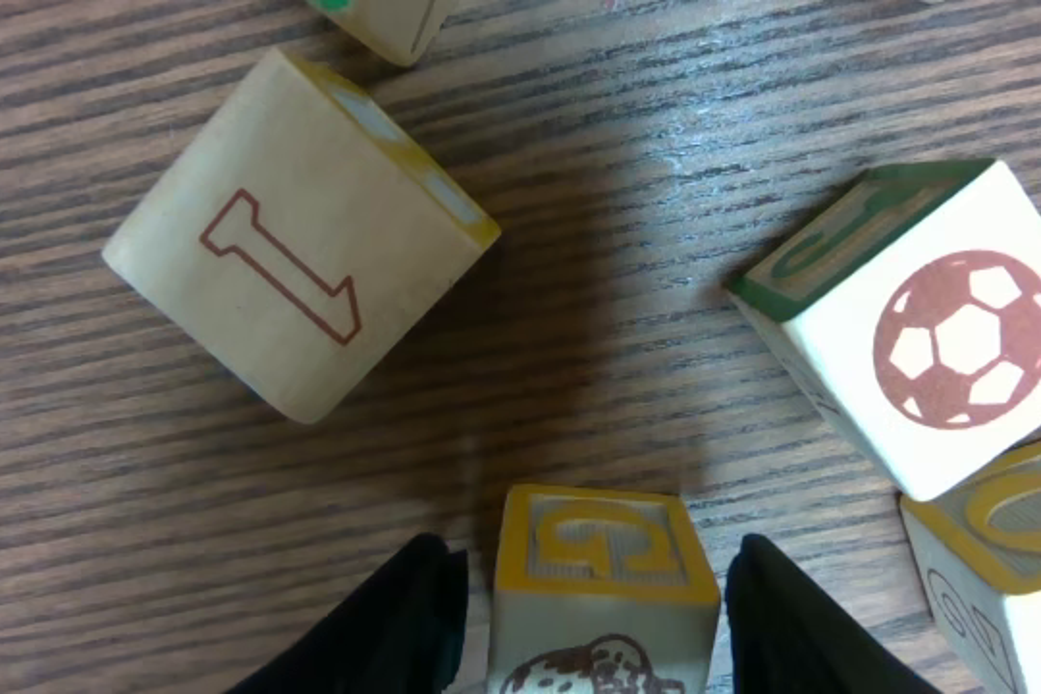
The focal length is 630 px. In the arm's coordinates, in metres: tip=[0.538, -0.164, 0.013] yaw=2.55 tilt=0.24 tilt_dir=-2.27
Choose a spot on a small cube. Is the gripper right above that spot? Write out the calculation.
Small cube: pixel (918, 307)
Spot straight below the gripper: (569, 570)
Gap right in the image ≈ 0.040 m
Gap up in the image ≈ 0.043 m
Image right, in the arm's axes = (cos(yaw), sin(yaw)) = (cos(2.55), sin(2.55)) = (-0.830, 0.558)
Image up, in the arm's axes = (-sin(yaw), cos(yaw)) = (-0.558, -0.830)
Move = gap right × image right + gap up × image up = 0.040 × (-0.830, 0.558) + 0.043 × (-0.558, -0.830) = (-0.057, -0.013) m
Goal = tip + move = (0.538, -0.164) + (-0.057, -0.013) = (0.481, -0.177) m
Distance to move = √((-0.057)² + (-0.013)²) = 0.058 m
Lined up (within 0.02 m)? 0.058 ≥ 0.02, so no
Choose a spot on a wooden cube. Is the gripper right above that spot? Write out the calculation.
Wooden cube: pixel (301, 234)
Spot straight below the gripper: (569, 570)
Gap right in the image ≈ -0.030 m
Gap up in the image ≈ 0.051 m
Image right, in the arm's axes = (cos(yaw), sin(yaw)) = (cos(2.55), sin(2.55)) = (-0.830, 0.558)
Image up, in the arm's axes = (-sin(yaw), cos(yaw)) = (-0.558, -0.830)
Move = gap right × image right + gap up × image up = -0.030 × (-0.830, 0.558) + 0.051 × (-0.558, -0.830) = (-0.004, -0.059) m
Goal = tip + move = (0.538, -0.164) + (-0.004, -0.059) = (0.534, -0.223) m
Distance to move = √((-0.004)² + (-0.059)²) = 0.059 m
Lined up (within 0.02 m)? 0.059 ≥ 0.02, so no
